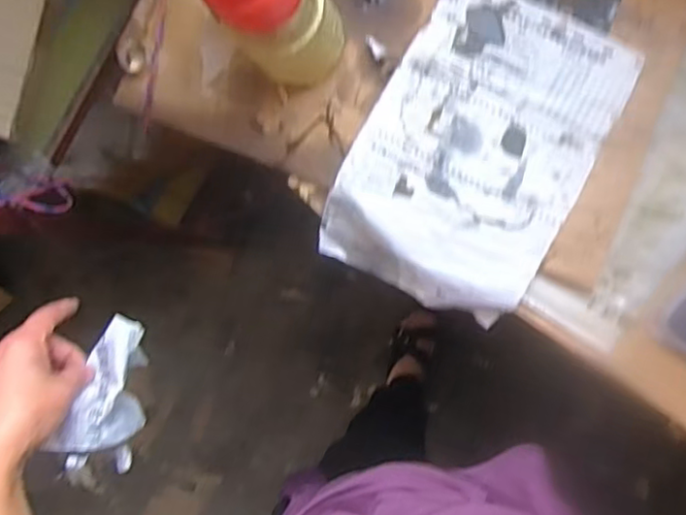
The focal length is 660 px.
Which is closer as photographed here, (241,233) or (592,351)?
(592,351)

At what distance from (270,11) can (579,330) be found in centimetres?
32.8

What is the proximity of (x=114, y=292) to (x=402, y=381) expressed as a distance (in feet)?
1.975

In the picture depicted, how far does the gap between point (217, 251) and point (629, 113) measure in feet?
3.093

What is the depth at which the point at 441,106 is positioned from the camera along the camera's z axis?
514 millimetres

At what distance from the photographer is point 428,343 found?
124.6 centimetres

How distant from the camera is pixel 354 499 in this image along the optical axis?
1.543 ft

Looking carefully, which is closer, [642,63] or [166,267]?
[642,63]

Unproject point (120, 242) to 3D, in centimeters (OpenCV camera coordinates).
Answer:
(-43.0, -2.8, 130.9)

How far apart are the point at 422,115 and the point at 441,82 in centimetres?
2.9

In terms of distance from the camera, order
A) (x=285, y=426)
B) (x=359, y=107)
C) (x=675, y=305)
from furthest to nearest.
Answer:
(x=285, y=426) > (x=359, y=107) > (x=675, y=305)

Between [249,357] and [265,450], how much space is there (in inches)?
7.22

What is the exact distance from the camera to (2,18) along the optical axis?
0.586 metres

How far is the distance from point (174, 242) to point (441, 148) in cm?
91.3

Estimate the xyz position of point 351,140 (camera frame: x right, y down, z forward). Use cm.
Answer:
(0.7, -9.3, 52.9)

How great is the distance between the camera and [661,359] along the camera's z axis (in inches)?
19.30

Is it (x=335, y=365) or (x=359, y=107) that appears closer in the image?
(x=359, y=107)

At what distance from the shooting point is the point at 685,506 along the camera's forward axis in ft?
4.001

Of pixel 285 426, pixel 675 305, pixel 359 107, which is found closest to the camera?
pixel 675 305

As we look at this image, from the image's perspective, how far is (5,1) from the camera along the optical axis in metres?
0.585

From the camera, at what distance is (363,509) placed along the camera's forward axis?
45.7cm

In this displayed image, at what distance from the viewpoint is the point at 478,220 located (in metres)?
0.511

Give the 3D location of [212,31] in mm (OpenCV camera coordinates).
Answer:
(-103, -180, 537)
